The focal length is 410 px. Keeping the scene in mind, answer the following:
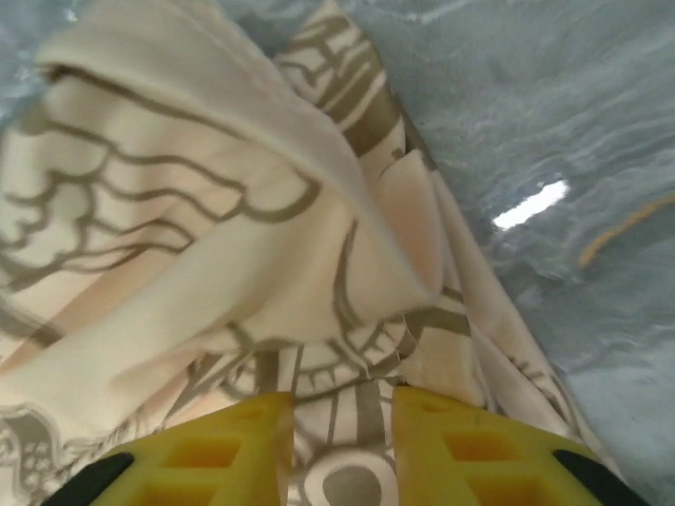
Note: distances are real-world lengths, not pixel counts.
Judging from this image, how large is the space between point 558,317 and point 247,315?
0.070m

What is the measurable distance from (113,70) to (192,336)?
51mm

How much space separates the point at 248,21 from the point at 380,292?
57 mm

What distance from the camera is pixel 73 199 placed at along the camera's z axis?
7.9cm

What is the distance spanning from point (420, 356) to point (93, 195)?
0.074 metres

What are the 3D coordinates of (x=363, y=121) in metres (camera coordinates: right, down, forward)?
(0.005, -0.025, 0.077)

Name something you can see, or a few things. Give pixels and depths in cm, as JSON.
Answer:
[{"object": "t-shirt", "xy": [211, 242], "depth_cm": 7.7}]

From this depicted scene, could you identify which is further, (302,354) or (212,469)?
(302,354)

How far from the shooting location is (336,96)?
0.077 metres

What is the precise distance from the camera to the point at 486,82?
7.7cm

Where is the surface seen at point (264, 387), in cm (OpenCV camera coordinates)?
(-1.8, 3.1, 9.7)

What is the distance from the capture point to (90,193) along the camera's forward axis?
0.259 ft

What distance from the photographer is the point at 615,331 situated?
0.311ft

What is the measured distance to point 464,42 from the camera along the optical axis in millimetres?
75

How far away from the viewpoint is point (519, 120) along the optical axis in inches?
3.12

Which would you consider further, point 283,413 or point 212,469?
point 283,413

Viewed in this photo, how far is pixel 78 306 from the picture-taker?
93mm
